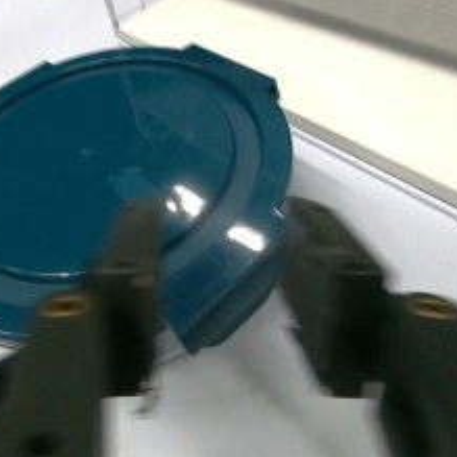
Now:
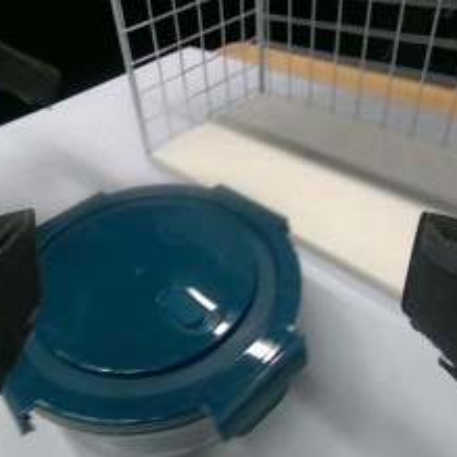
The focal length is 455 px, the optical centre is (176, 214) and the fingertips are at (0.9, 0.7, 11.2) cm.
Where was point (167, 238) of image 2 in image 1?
[124, 113]
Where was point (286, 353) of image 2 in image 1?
[269, 246]
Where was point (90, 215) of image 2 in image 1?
[30, 92]
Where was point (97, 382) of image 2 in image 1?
[29, 290]
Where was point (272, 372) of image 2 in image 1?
[250, 270]
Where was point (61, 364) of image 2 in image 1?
out of view
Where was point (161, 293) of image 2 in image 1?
[112, 177]
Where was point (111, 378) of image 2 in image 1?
[46, 284]
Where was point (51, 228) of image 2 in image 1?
out of view
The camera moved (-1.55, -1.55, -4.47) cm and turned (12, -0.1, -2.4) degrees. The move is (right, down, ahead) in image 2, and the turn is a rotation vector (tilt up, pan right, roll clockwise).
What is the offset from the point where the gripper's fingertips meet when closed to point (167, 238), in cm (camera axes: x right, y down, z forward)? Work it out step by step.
Match in image 1: (124, 113)
Lens distortion: small
Without the rotation = (124, 113) rotated by (-12, 0.1, 2.4) degrees = (128, 208)
Shift in x = 128 - 167 = -39 px
Pixels from centre = 128 - 176 = -48 px
Depth = (focal length * move right - pixels from centre * move ahead) / shift = (455 * (-1.55) - (-48) * (-4.47)) / (-39) = (-705.25 - 214.56) / (-39) = -919.81 / (-39) = 23.6 cm
Right of the camera = (x - centre x) * depth / focal length = (167 - 176) * 23.6 / 455 = -0.5 cm
Down from the camera = (y - centre y) * depth / focal length = (238 - 214) * 23.6 / 455 = 1.2 cm
From the fingertips = (right, down, depth) - fingertips = (-0.5, 1.2, 23.6) - (0.9, 0.7, 11.2) = (-1.4, 0.5, 12.4) cm
Would the fingertips close on that exact spot? no
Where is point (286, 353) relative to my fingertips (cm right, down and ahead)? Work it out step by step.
Match in image 1: (269, 246)
Lens distortion: small
Without the rotation = (269, 246) rotated by (-12, 0.1, 2.4) degrees = (270, 349)
Shift in x = 270 - 286 = -16 px
Pixels from centre = 270 - 176 = 94 px
Depth = (focal length * move right - pixels from centre * move ahead) / shift = (455 * (-1.55) - 94 * (-4.47)) / (-16) = (-705.25 - (-420.18)) / (-16) = -285.07 / (-16) = 17.8 cm
Right of the camera = (x - centre x) * depth / focal length = (286 - 176) * 17.8 / 455 = 4.3 cm
Down from the camera = (y - centre y) * depth / focal length = (353 - 214) * 17.8 / 455 = 5.4 cm
From the fingertips = (right, down, depth) - fingertips = (4.3, 5.4, 17.8) - (0.9, 0.7, 11.2) = (3.4, 4.7, 6.6) cm
Would the fingertips close on that exact spot? no
